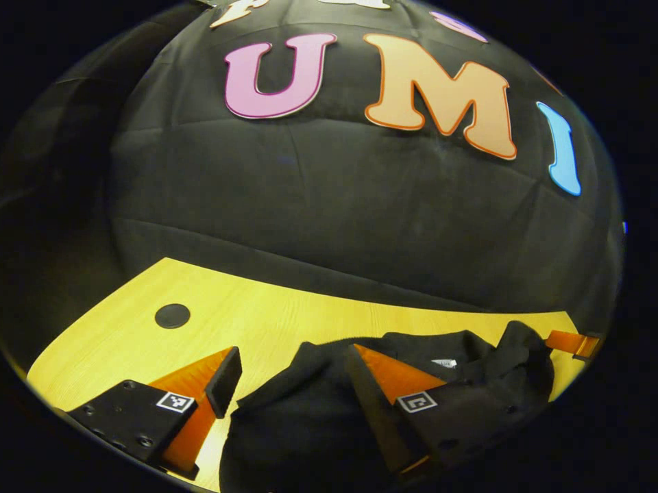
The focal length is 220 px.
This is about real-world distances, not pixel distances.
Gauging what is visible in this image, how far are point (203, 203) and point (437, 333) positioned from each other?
0.558 m

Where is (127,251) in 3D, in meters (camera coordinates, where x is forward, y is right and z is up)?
(0.480, -0.649, -0.017)

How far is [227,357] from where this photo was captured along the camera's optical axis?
106 millimetres

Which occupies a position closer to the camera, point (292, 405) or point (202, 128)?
point (292, 405)

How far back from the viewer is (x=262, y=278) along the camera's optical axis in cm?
50.0

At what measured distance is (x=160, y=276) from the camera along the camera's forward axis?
0.890ft

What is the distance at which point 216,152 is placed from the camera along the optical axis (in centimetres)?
40.1

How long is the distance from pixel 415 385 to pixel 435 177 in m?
0.370

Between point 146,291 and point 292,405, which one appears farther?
point 146,291

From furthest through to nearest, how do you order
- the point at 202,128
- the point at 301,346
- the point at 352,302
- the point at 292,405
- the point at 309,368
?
1. the point at 202,128
2. the point at 352,302
3. the point at 301,346
4. the point at 309,368
5. the point at 292,405

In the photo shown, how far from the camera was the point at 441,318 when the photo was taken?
0.305 m

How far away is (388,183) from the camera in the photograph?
368 millimetres

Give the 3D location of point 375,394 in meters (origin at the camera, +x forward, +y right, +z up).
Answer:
(0.080, 0.025, -0.079)

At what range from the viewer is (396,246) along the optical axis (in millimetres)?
411

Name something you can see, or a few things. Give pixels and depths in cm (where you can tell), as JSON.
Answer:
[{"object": "black cloth wall", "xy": [340, 212], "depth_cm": 41.1}, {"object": "black garment", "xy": [306, 418]}]

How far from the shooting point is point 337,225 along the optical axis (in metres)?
0.421

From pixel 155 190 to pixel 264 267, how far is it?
39.9cm

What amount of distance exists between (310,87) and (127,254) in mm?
761
